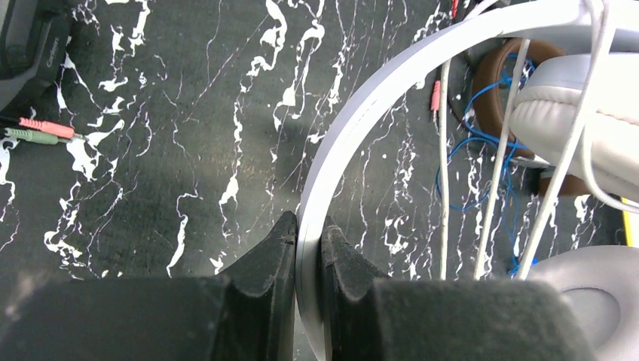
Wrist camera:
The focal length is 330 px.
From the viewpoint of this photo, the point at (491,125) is 37.7 centimetres away.
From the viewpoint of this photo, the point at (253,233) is 31.8 centimetres away.
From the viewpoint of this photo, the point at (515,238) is 42.2 centimetres away.
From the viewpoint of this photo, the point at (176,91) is 29.6 centimetres away.
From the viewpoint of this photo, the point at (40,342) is 3.0 centimetres away.
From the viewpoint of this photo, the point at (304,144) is 33.4 centimetres away.
